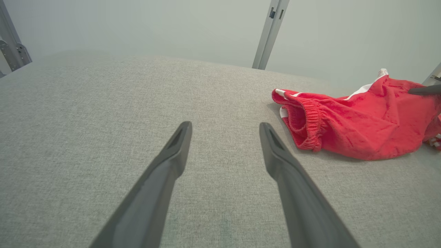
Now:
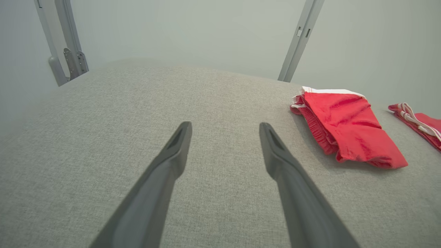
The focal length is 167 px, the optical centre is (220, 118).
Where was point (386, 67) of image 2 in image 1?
[358, 49]
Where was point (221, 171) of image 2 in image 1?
[178, 199]
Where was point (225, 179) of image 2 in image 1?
[182, 211]
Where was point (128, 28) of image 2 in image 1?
[75, 12]
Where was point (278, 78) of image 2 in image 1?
[253, 65]
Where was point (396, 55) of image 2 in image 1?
[368, 36]
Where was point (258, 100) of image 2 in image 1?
[228, 94]
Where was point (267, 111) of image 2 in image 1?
[238, 107]
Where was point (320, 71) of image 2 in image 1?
[295, 55]
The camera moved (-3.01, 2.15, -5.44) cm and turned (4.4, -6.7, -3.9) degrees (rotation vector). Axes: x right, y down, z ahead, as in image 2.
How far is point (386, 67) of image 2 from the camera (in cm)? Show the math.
In image 1: (358, 49)
Lens distortion: too large to triangulate
Depth: about 76.5 cm
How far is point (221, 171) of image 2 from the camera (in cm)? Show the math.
In image 1: (178, 199)
Lens distortion: small
Without the rotation = (178, 199) rotated by (-4.4, 6.7, 3.9) degrees = (191, 211)
Disparity in y = 211 - 171 = 40 px
Pixels from centre = 211 - 118 = 93 px
Depth = (focal length * move down - pixels from centre * move ahead) / disparity = (167 * 2.15 - 93 * (-5.44)) / 40 = (359.05 - (-505.92)) / 40 = 864.97 / 40 = 21.6 cm
